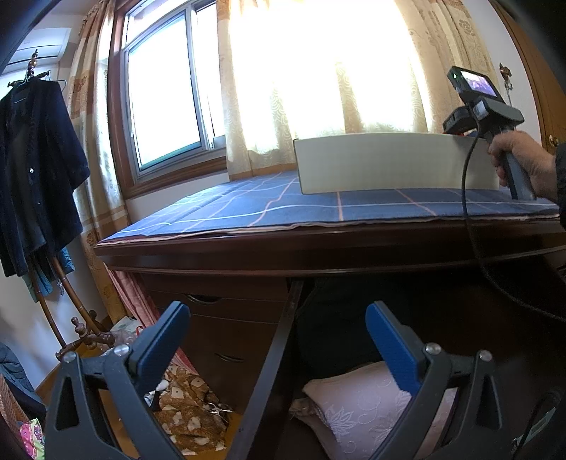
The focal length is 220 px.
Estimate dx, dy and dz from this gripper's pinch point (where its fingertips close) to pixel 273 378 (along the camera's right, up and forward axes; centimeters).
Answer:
(-0.2, -6.1, 0.1)

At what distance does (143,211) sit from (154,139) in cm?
41.5

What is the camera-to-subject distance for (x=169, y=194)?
37.60 inches

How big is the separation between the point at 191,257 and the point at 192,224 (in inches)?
2.07

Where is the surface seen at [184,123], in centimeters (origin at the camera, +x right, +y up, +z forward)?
(-45.4, 58.1, 87.7)

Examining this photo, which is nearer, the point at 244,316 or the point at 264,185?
the point at 244,316

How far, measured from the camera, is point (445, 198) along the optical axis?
0.21 meters

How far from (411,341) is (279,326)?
0.423 feet

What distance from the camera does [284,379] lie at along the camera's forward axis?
0.15m

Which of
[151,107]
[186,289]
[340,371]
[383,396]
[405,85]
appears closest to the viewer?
[383,396]

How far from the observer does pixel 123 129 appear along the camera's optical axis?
93.8 cm

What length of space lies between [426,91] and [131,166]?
1485 mm

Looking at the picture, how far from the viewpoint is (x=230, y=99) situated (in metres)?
0.64

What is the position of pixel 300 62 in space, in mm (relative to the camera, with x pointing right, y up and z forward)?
(79, 598, 532)

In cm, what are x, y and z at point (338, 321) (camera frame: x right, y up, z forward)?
(5.6, -7.3, 18.4)

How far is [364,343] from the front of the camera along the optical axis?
167 millimetres

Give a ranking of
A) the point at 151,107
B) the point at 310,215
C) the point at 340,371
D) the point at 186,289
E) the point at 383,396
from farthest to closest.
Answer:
the point at 151,107
the point at 186,289
the point at 310,215
the point at 340,371
the point at 383,396

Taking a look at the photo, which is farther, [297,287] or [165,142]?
[165,142]

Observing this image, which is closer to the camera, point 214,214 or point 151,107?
point 214,214

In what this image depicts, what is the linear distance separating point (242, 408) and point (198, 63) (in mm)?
1395

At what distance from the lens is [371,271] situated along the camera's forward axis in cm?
19.3

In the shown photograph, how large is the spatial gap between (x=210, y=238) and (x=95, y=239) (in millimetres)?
1234

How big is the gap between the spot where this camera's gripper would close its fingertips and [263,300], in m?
0.16

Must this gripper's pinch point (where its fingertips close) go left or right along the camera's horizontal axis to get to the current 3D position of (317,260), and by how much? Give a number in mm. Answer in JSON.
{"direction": "right", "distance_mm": 38}

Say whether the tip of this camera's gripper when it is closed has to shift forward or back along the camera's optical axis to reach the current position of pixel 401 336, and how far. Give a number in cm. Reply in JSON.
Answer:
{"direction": "back", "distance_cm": 5.7}

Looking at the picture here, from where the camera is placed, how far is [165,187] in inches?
37.18

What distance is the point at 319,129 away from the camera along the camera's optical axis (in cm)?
63.9
